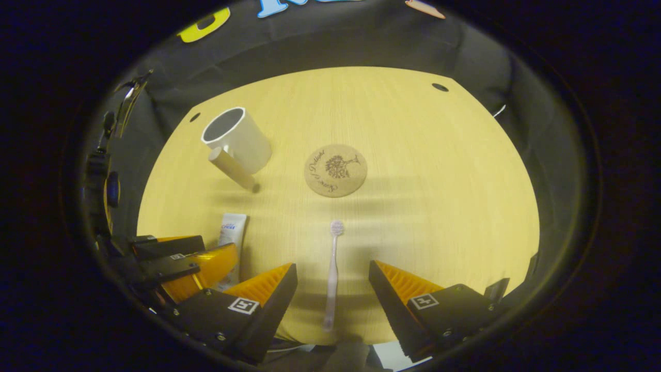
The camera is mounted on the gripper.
Straight-line distance, the toothbrush near (336, 225) to the toothpaste near (233, 226): 5.8 inches.
The nearer to the camera, of the coaster near (336, 164) and the wooden handle near (221, 159), is the wooden handle.
Side to side, the width of the coaster near (336, 164) is about 3.6 inches.
For the cup versus the toothpaste, closer to the camera is the cup.
